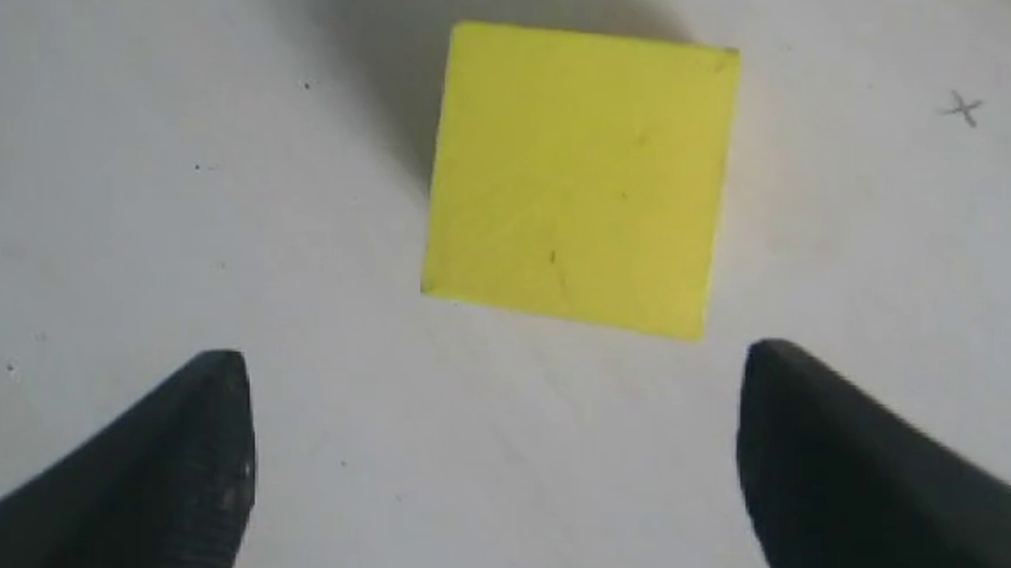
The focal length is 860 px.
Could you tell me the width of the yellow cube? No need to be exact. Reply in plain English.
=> Maybe 6 centimetres.
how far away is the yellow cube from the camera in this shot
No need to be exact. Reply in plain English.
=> Looks like 18 centimetres.
